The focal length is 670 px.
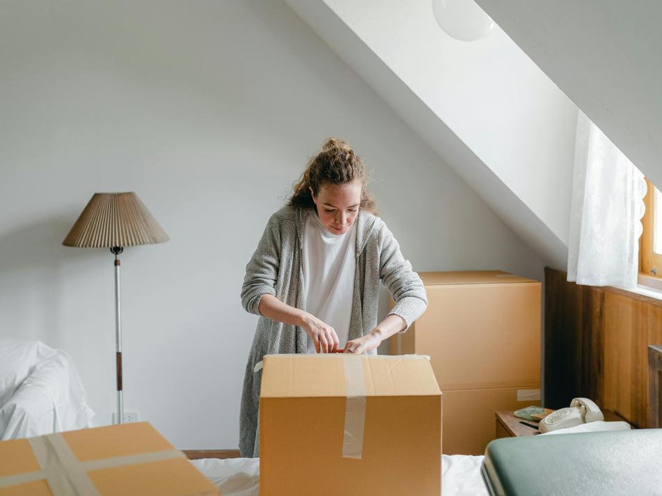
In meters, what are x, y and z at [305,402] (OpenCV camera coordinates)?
(-0.04, 0.26, 1.14)

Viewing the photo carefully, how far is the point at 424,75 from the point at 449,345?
1.04 m

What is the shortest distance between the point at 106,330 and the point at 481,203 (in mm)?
1790

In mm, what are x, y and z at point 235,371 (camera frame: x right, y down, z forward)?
(-433, 563, 3060)

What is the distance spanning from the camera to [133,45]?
293 cm

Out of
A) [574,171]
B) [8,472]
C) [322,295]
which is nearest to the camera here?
[8,472]

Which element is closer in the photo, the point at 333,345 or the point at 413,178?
the point at 333,345

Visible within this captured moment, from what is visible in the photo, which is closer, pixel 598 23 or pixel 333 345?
pixel 598 23

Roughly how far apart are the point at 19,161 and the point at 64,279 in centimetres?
55

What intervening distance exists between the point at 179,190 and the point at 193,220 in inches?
5.8

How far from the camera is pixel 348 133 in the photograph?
2987mm

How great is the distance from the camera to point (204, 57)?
2940mm

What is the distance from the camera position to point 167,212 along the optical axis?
9.82 feet

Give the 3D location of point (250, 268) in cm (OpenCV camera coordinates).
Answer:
(-23, 6, 190)

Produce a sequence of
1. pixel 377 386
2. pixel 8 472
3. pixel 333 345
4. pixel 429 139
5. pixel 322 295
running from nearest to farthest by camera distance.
pixel 8 472 → pixel 377 386 → pixel 333 345 → pixel 322 295 → pixel 429 139

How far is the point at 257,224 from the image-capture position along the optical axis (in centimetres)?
301

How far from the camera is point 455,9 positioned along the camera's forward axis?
1.98 metres

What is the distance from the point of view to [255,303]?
5.97 feet

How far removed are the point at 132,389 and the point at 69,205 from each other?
0.87 meters

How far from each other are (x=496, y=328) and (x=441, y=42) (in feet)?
3.68

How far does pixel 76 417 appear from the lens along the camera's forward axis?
8.68ft

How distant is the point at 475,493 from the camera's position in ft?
4.24

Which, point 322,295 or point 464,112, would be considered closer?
point 322,295
